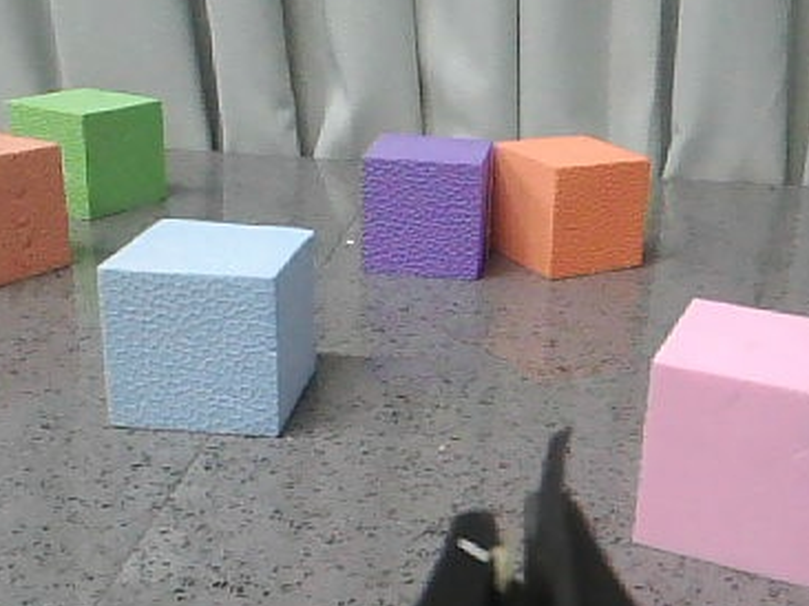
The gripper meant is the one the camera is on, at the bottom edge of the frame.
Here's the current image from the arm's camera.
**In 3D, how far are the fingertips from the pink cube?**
around 197 mm

